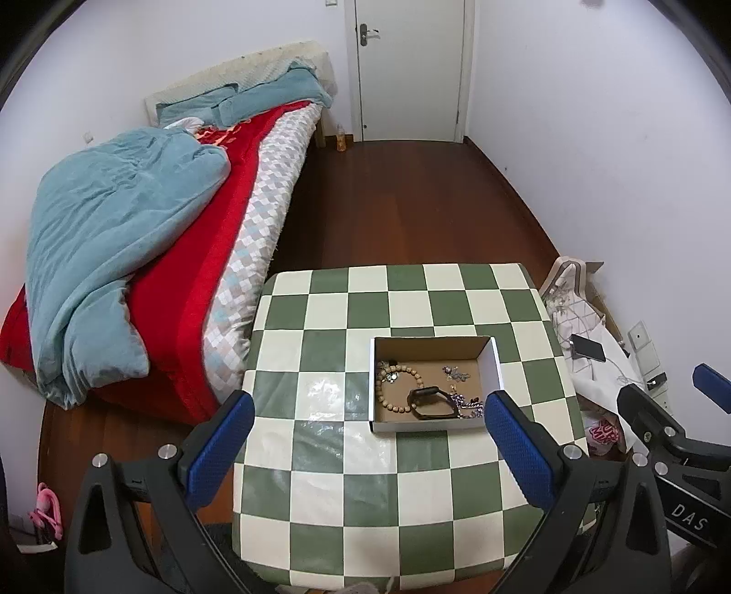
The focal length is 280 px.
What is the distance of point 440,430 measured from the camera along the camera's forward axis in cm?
35.5

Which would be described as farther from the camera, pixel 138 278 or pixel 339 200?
pixel 339 200

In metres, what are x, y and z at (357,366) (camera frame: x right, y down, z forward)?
(-0.016, 0.085, 0.418)

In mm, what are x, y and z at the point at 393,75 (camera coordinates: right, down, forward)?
(178, -1655, 1460)

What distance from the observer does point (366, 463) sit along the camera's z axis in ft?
1.09

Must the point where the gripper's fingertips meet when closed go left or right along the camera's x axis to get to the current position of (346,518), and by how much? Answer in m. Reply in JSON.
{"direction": "left", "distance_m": 0.027}

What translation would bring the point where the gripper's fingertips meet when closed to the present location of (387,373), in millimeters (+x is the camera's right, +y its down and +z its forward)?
(29, 59, 274)

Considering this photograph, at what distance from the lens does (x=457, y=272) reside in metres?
0.52

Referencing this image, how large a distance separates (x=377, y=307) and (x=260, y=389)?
9.27 inches

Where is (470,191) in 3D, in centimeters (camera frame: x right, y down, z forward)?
(60.3, -69.4, 146.2)

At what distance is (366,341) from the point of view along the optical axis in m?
0.44

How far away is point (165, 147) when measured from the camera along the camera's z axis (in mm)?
611

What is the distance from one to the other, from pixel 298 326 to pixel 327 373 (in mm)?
103

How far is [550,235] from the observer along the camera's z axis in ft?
3.58

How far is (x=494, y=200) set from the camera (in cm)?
141.8

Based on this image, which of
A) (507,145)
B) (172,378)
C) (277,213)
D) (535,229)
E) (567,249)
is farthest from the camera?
(507,145)

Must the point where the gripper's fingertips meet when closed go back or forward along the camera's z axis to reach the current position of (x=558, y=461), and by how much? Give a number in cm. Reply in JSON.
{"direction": "back", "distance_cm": 7.0}

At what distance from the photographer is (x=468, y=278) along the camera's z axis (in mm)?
512

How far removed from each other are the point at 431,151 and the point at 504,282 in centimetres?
171.5

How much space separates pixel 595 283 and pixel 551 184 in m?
0.54

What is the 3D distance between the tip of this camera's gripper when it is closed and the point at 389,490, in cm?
27.0

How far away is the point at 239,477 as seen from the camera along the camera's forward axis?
315 millimetres

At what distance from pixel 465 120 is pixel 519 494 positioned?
2.35 metres

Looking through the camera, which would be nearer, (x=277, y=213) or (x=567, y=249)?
(x=277, y=213)

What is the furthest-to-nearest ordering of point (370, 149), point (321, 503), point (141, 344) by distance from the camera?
point (370, 149) → point (141, 344) → point (321, 503)

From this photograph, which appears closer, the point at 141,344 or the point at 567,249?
the point at 141,344

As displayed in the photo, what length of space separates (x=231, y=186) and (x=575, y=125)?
129.4 cm
